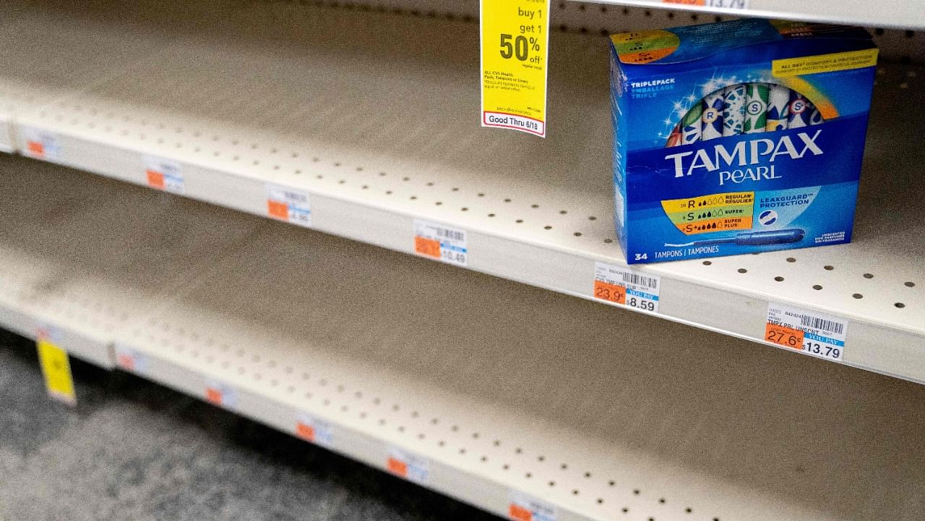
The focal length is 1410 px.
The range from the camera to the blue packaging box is 92.1 centimetres.
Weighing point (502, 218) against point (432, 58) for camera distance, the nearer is point (502, 218).
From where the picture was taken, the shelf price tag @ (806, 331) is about 91.6 centimetres away.
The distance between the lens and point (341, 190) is 110.6 centimetres.
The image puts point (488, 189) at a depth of 109.7 centimetres.
